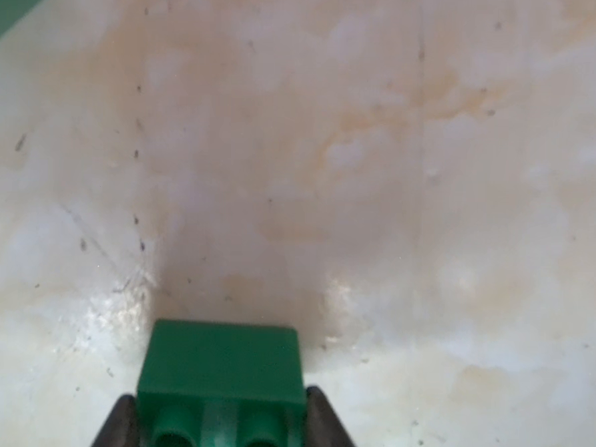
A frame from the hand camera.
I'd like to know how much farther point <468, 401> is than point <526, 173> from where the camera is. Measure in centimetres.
2.3 centimetres.
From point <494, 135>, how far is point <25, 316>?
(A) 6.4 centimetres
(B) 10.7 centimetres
(B)
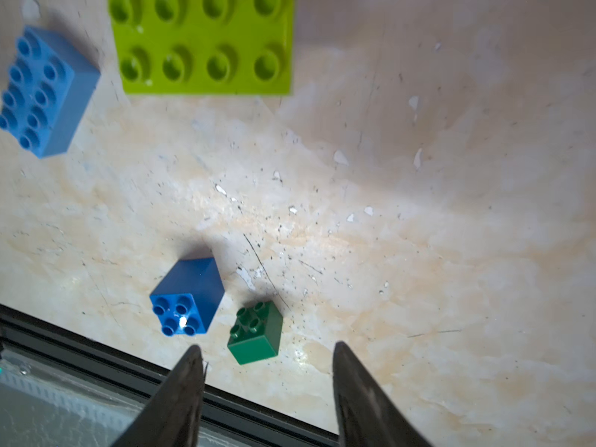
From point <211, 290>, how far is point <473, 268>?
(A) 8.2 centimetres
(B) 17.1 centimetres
(B)
